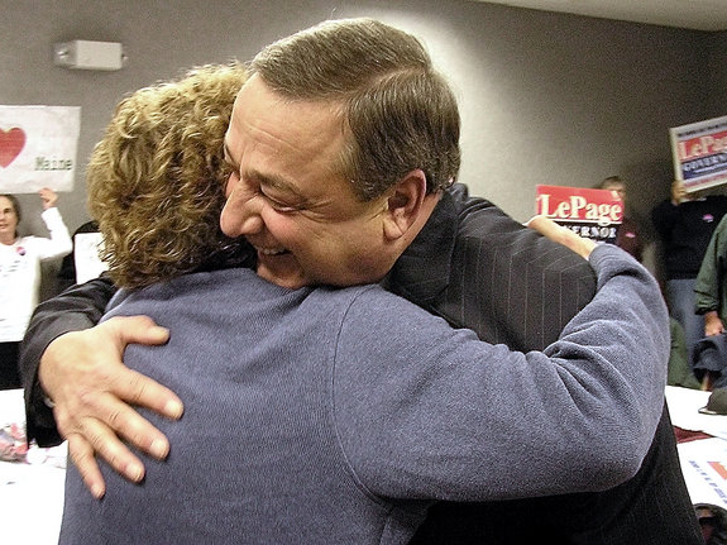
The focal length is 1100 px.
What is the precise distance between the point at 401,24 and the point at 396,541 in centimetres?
806

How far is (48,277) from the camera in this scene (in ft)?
22.2

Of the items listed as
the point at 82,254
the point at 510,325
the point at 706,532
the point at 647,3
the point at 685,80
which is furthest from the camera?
the point at 685,80

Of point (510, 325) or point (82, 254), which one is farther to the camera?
point (82, 254)

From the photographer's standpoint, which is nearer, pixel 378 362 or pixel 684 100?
pixel 378 362

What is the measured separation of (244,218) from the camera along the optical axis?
3.35 feet

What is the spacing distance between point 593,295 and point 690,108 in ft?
35.2

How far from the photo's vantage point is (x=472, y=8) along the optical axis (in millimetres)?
9158

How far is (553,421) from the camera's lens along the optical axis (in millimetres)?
915

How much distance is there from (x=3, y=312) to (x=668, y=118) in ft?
23.6

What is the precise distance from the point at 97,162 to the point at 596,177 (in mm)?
9316

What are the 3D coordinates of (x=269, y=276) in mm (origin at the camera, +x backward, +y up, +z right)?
(-1076, -4, -92)

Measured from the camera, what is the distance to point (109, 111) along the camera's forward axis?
706 centimetres

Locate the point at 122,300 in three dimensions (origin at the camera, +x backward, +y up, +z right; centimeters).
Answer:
(-123, -3, -27)

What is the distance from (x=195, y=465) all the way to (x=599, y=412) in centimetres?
36

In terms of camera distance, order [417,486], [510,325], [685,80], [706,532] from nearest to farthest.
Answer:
1. [417,486]
2. [510,325]
3. [706,532]
4. [685,80]

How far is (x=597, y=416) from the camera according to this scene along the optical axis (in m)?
0.93

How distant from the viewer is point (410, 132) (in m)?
0.98

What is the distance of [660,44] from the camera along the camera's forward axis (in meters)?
10.9

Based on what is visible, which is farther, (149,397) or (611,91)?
(611,91)

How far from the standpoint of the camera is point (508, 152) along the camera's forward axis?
945 cm

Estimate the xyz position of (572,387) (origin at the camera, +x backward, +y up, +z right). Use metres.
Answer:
(-0.94, -0.10, 0.18)

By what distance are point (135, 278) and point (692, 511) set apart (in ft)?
2.02
